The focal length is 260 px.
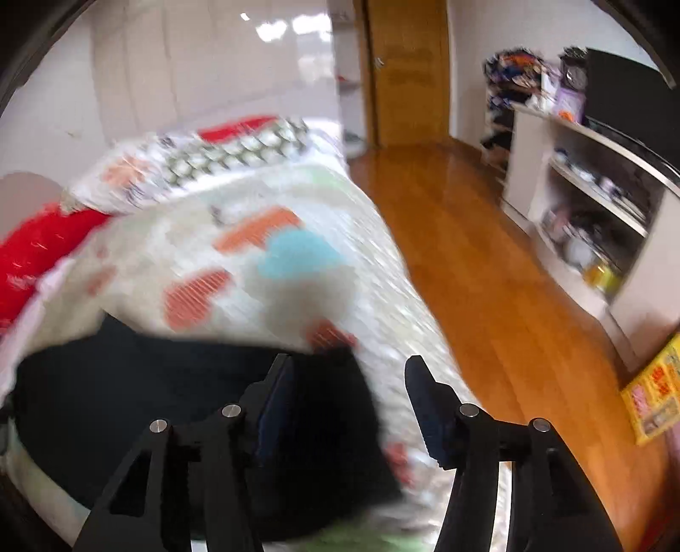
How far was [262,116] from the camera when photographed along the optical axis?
40.81 inches

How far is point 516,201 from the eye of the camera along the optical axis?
116.6cm

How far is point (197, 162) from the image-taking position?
1.789 feet

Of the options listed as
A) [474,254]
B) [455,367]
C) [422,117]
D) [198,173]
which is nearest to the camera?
[455,367]

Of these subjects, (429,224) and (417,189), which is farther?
(417,189)

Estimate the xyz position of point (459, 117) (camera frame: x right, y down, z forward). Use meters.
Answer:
(1.217, -1.895, 2.177)

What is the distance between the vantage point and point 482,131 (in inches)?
74.35

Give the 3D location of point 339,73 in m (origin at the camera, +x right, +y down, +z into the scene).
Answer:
(-0.070, -2.072, 1.824)

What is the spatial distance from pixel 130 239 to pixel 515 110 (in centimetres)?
163.5

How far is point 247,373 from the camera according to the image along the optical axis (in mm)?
170

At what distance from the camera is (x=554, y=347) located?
714 millimetres

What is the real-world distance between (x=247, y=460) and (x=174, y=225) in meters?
0.49

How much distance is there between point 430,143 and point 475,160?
69.6 centimetres

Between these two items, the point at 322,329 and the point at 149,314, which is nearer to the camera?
the point at 322,329

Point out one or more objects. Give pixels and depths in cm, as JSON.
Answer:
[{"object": "wooden door", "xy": [408, 72], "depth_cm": 187.1}, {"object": "pants", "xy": [170, 408], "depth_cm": 15.3}, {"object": "wooden floor", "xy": [489, 276], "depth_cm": 99.7}]

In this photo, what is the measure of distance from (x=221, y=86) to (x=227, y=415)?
224.5 centimetres

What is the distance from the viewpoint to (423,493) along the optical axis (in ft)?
0.39

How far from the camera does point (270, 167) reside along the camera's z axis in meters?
0.55
